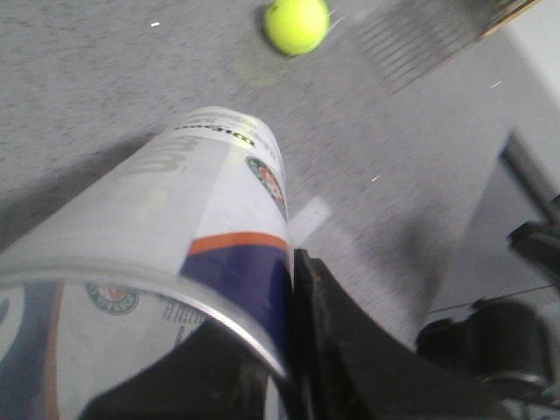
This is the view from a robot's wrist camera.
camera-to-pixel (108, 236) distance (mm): 89
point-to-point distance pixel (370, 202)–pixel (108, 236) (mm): 391
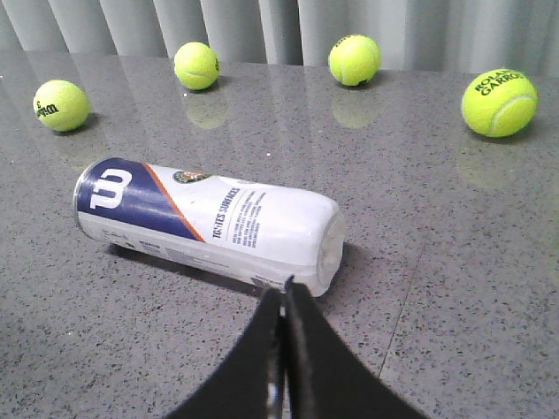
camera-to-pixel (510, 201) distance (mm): 372
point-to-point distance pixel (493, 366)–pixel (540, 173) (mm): 214
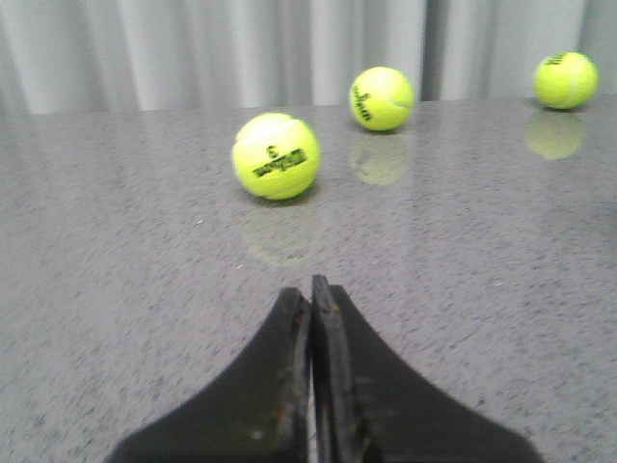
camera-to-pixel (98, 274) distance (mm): 305
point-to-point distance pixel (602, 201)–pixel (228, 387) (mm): 376
